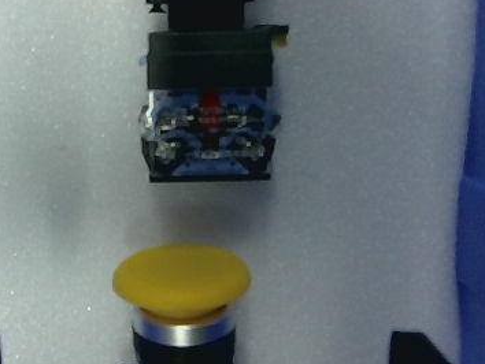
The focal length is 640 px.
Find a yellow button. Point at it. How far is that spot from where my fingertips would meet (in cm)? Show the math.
Where the fingertips would meet: at (200, 345), depth ≈ 16.0 cm
Yellow button: at (182, 282), depth ≈ 17.3 cm
Forward = object depth - fingertip depth = 17.3 - 16.0 = 1.3 cm
Right of the fingertips ≈ -0.4 cm
Down from the fingertips ≈ -1.2 cm
Straight-line distance = sqrt(forward^2 + right^2 + down^2) = sqrt(1.3^2 + (-0.4)^2 + (-1.2)^2) = 1.8 cm
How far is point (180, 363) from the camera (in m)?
0.171
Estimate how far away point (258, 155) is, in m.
0.167
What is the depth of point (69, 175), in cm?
19.7
